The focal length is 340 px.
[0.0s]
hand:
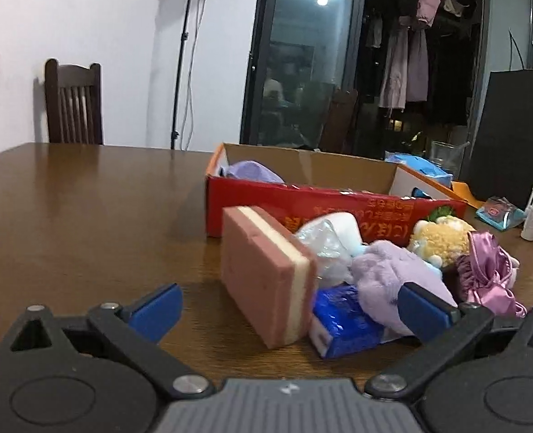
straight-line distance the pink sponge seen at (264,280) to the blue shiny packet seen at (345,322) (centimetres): 6.2
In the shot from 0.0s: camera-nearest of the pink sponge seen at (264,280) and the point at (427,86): pink sponge seen at (264,280)
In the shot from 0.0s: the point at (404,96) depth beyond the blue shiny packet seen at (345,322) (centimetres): 272.0
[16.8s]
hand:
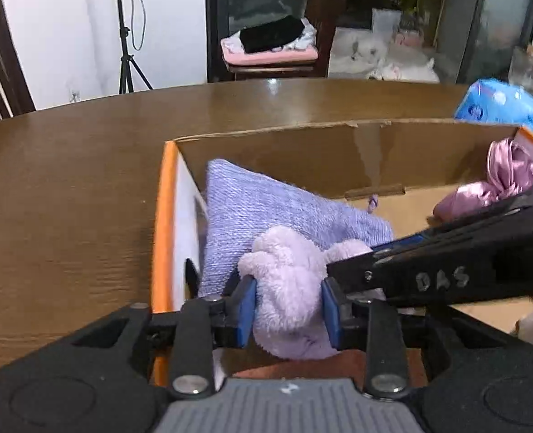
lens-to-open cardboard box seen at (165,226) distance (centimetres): 16.1
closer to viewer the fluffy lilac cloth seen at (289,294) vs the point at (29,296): fluffy lilac cloth seen at (289,294)
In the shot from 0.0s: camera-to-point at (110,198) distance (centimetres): 45.5
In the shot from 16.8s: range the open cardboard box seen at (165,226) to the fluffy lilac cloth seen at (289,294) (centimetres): 6.8
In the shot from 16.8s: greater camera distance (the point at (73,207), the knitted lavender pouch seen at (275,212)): point at (73,207)
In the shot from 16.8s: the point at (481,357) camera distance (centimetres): 5.9
